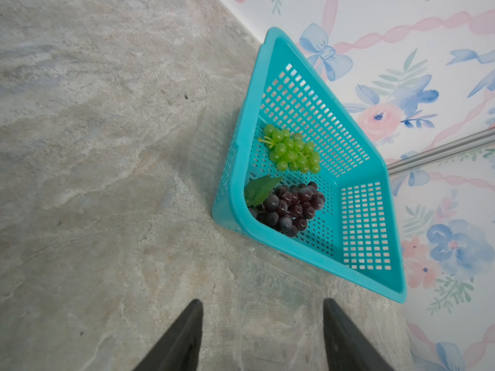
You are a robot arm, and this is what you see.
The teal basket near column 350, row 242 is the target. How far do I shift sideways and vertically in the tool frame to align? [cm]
Right by 16.8 cm, then down by 18.3 cm.

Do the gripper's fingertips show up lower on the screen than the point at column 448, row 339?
No.

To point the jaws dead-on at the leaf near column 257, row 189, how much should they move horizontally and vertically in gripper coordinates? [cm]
Left by 0.9 cm, then down by 3.0 cm.

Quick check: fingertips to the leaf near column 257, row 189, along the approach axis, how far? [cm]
16.9 cm.

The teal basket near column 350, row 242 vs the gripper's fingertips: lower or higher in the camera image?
Higher.

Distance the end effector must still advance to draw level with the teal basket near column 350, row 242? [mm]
255 mm.

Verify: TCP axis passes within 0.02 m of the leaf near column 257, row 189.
No.

